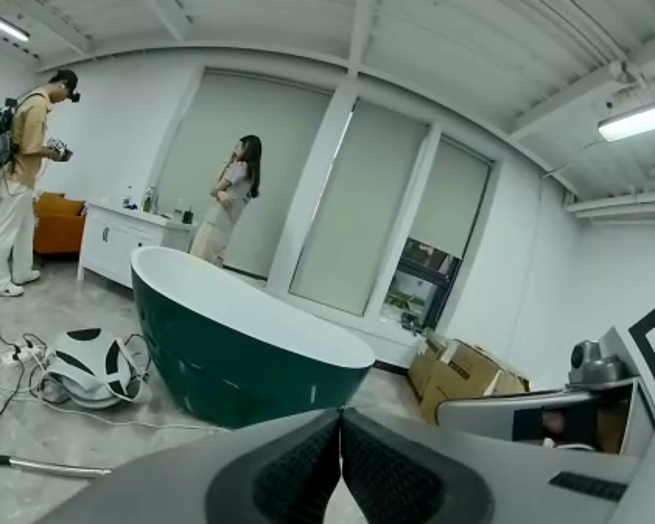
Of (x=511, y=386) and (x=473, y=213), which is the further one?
(x=473, y=213)

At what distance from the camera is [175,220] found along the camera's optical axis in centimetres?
198.5

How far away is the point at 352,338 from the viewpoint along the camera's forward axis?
1.304m

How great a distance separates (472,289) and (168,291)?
252.3cm

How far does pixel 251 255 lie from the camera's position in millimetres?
2341

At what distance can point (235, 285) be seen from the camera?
1.392 meters

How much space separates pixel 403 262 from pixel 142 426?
2.437m

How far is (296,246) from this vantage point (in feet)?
7.289

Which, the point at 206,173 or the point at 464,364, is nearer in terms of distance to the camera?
the point at 464,364

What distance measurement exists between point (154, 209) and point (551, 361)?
196.20 inches

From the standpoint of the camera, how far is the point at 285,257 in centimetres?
221.3

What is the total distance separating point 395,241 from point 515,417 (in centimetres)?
213.8

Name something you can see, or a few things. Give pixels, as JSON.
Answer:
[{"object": "wand", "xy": [61, 468]}]

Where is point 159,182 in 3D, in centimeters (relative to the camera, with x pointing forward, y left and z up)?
(227.3, 183.6, 91.3)

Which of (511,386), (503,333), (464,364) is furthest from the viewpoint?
(503,333)

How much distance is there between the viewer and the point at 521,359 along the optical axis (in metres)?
2.126

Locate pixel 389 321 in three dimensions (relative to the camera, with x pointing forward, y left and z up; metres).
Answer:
(2.352, -0.654, -0.615)

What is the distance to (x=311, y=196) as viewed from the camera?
7.247 ft
